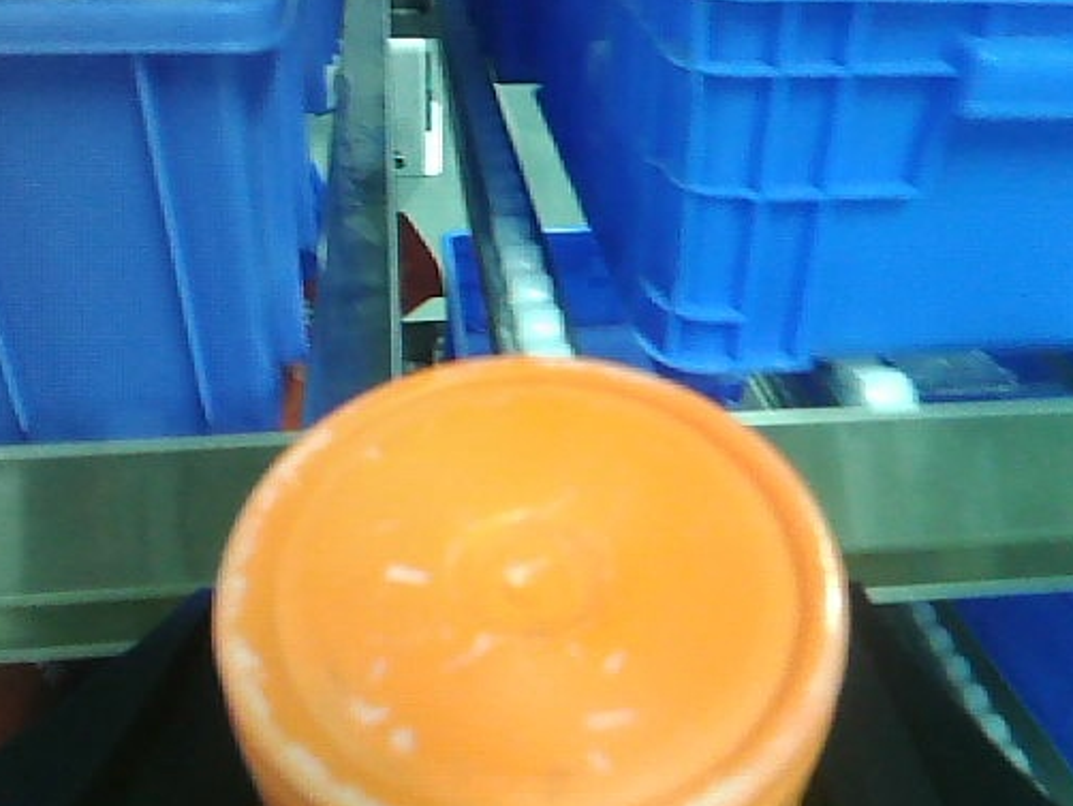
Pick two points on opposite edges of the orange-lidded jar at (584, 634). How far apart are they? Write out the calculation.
True size ≈ 4.9 cm
Edges: (214, 634), (847, 634)
Apparent size = 847 - 214 = 633 px
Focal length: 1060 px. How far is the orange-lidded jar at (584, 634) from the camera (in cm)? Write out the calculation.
Depth = focal length × true size / apparent size = 1060 × 4.9 / 633 = 8.2 cm
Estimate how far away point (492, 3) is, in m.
0.79
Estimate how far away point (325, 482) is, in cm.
9.2
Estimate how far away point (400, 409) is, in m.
0.10
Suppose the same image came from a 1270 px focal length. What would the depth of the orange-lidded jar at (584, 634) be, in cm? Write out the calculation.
Depth = focal length × true size / apparent size = 1270 × 4.9 / 633 = 9.8 cm
